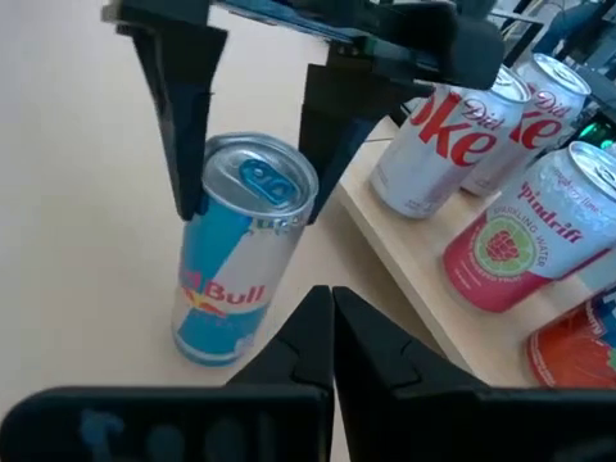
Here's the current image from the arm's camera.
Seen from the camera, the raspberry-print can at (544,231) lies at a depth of 258 mm.
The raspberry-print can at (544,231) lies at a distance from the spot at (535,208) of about 15 mm.
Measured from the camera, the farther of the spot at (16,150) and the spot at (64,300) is the spot at (16,150).
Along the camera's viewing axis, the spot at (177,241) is 280 mm out.
